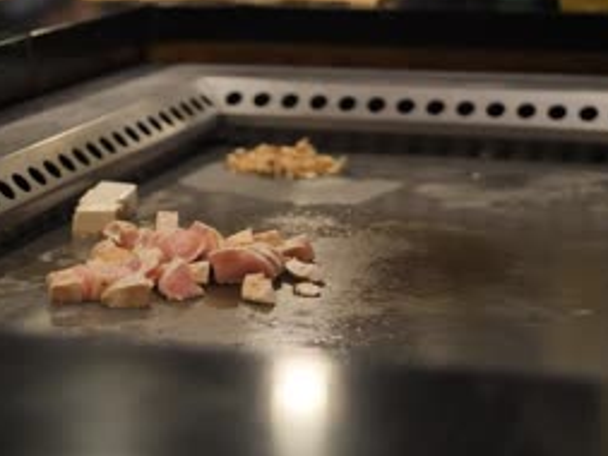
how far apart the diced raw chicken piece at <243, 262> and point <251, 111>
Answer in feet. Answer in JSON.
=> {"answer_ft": 1.9}
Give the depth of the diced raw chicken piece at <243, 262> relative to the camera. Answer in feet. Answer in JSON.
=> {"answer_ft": 6.2}
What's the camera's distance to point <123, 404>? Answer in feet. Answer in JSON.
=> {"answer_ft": 4.0}
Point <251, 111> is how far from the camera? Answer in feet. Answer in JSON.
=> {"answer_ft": 8.0}
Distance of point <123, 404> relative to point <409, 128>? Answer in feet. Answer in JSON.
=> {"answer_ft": 4.0}
